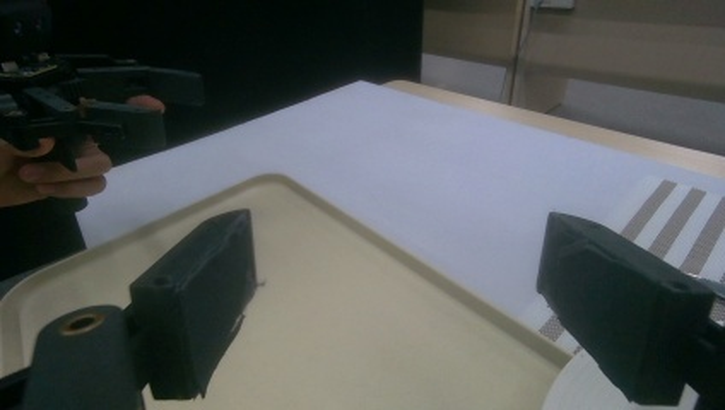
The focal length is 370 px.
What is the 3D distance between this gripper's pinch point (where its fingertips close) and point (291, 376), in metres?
0.167

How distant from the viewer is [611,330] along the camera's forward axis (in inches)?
2.61

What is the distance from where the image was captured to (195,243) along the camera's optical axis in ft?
0.245

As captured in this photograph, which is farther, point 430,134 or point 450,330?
point 430,134

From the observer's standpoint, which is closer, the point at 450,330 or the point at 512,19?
the point at 450,330

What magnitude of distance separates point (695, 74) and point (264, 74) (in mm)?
1408

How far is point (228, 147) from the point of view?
1.680 ft

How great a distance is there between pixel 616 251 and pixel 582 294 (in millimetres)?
12

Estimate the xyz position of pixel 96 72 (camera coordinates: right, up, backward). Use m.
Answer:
(-0.186, 0.093, -0.258)

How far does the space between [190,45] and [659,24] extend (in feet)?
4.817

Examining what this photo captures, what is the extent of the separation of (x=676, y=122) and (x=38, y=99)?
1.959 metres

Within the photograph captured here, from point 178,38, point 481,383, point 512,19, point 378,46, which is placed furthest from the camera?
point 512,19

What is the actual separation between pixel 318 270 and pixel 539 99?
1935mm

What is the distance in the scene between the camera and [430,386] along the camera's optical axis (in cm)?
22.0

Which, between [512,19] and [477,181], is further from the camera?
[512,19]

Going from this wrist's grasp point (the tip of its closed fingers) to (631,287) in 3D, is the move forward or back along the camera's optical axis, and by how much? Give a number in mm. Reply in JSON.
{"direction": "back", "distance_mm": 52}

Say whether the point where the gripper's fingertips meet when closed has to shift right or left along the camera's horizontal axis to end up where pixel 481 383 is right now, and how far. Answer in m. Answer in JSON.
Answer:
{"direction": "right", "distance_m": 0.062}

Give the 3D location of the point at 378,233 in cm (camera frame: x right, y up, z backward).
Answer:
(1.5, -2.5, -32.1)

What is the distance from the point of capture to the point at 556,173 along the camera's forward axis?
1.297 feet

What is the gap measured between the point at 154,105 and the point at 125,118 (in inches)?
3.20

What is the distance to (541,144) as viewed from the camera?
0.447 m

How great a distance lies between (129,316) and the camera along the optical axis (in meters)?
0.064

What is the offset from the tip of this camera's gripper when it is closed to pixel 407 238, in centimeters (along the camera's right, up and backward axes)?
(3.2, -2.4, -22.1)

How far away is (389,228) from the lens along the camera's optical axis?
34.7 cm

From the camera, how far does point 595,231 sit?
7.5cm

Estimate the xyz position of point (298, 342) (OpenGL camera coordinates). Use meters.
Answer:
(-0.043, -0.094, -0.252)

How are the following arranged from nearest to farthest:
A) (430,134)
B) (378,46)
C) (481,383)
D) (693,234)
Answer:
(481,383)
(693,234)
(430,134)
(378,46)
